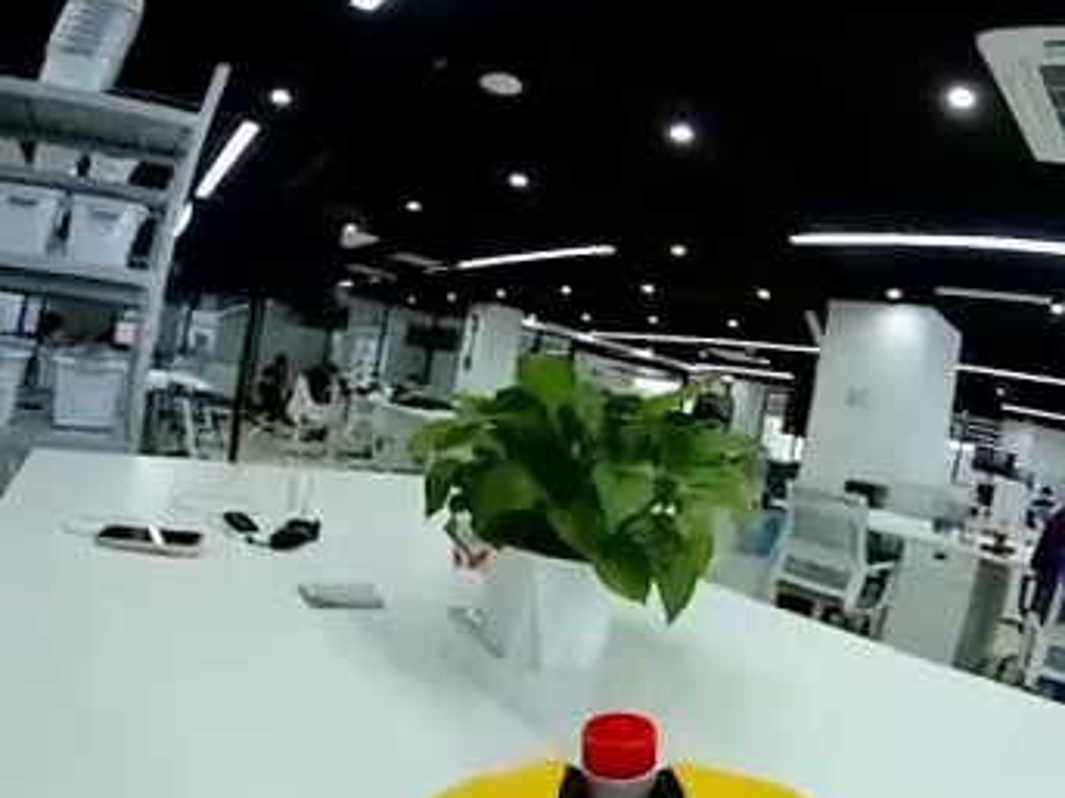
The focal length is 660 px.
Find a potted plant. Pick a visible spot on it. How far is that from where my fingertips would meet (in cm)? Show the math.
Where the fingertips would meet: pixel (655, 741), depth ≈ 12.8 cm
Potted plant: pixel (585, 482), depth ≈ 61.4 cm
Forward = object depth - fingertip depth = 61.4 - 12.8 = 48.6 cm
Right of the fingertips ≈ -2.6 cm
Down from the fingertips ≈ -4.7 cm
Distance = √(forward² + right² + down²) = √(48.6² + (-2.6)² + (-4.7)²) = 48.9 cm
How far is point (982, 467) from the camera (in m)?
5.134
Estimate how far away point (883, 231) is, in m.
3.859
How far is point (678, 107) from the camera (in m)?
3.172
